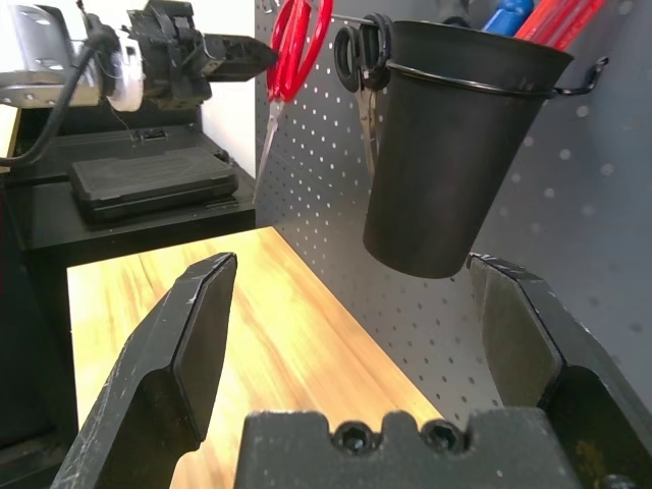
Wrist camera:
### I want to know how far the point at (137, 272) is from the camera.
Roughly 52.1 centimetres.

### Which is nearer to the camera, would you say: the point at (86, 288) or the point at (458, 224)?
The point at (458, 224), it seems.

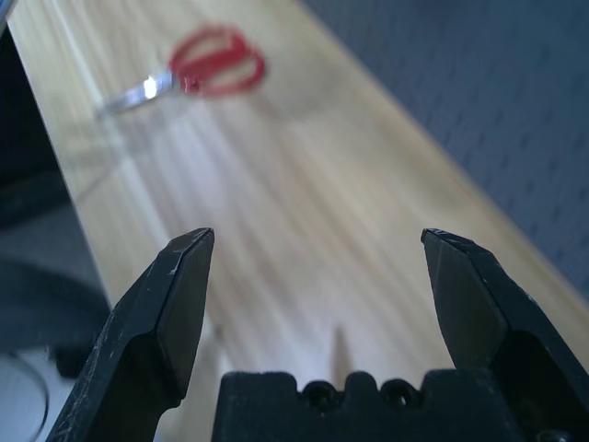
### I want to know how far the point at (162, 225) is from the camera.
Roughly 26.6 centimetres.

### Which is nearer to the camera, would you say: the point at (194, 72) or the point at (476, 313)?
The point at (476, 313), it seems.

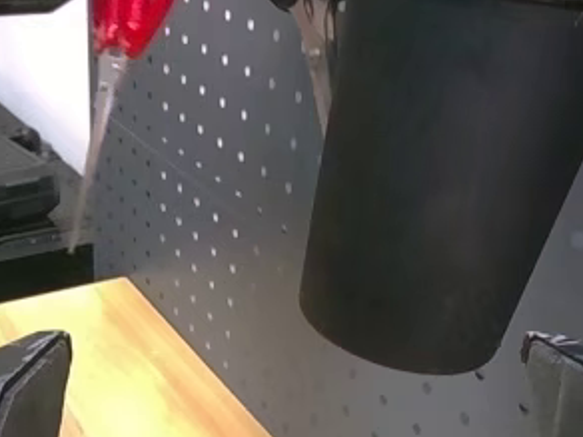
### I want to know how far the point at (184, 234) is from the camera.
Roughly 52.3 centimetres.

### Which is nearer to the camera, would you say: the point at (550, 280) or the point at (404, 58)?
The point at (404, 58), it seems.

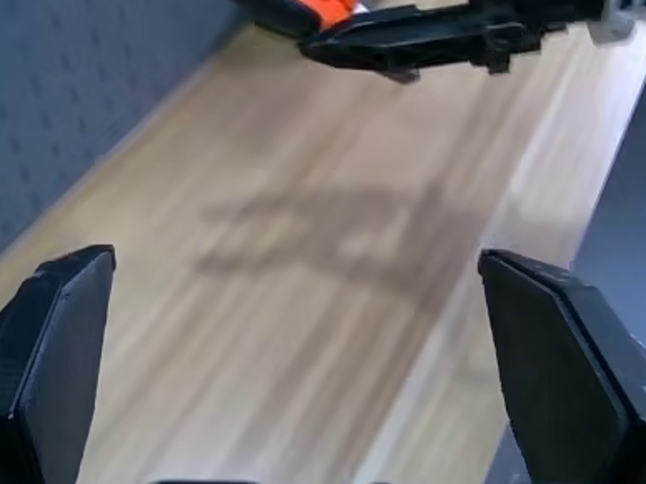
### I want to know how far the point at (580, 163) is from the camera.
Roughly 45.3 centimetres.

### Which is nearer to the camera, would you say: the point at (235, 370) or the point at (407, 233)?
The point at (235, 370), it seems.

